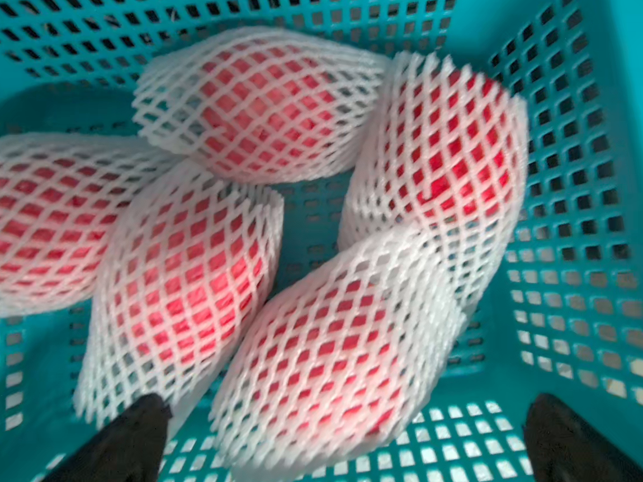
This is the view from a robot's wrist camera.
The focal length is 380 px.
Would a 10 centimeters advance of the TCP along its approach vector fall short of the red apple?
[a] Yes
[b] No
Answer: [b] No
How far left or right of the fingertips is the red apple?
[a] left 7.0 centimeters
[b] right 7.0 centimeters
Answer: [a] left 7.0 centimeters
